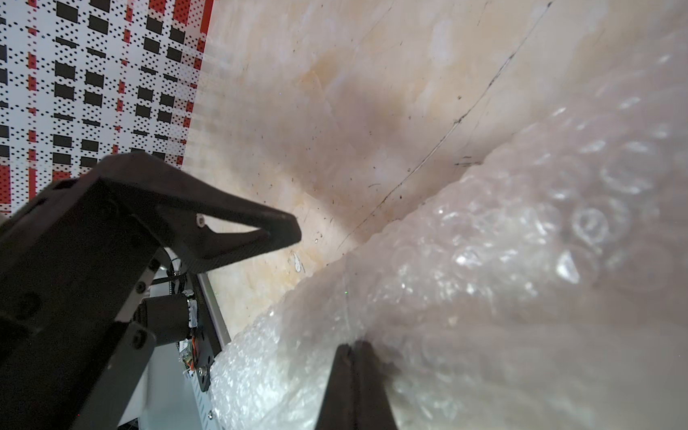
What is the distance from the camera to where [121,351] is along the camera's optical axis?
0.389 ft

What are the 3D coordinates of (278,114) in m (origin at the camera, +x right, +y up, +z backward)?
(-0.066, 0.096, -0.278)

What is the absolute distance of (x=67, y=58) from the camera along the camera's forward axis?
439 mm

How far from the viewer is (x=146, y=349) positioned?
132mm

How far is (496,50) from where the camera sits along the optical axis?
131 mm

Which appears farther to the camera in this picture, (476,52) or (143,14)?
(143,14)

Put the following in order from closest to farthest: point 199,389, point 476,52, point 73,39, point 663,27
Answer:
1. point 663,27
2. point 476,52
3. point 199,389
4. point 73,39

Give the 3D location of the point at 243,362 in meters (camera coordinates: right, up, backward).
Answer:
(-0.054, -0.075, -0.150)

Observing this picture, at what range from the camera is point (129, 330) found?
123 mm

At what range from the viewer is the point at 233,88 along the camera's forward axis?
1.227ft

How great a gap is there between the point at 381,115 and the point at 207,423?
41.1 centimetres

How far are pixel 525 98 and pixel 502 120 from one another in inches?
0.45

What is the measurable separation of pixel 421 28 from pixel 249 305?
11.13 inches

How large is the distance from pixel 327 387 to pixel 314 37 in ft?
0.832

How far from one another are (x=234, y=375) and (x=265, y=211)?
0.299 feet

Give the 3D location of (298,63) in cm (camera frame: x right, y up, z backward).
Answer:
(-4.2, 13.4, -25.7)

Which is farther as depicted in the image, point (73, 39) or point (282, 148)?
point (73, 39)

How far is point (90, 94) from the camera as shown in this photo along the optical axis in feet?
1.553

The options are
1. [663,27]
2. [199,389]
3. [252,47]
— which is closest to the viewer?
[663,27]

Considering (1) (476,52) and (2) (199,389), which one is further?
(2) (199,389)

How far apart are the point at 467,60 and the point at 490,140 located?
43mm

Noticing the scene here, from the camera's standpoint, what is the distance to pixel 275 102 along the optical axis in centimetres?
28.5

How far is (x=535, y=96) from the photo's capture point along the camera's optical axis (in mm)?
117
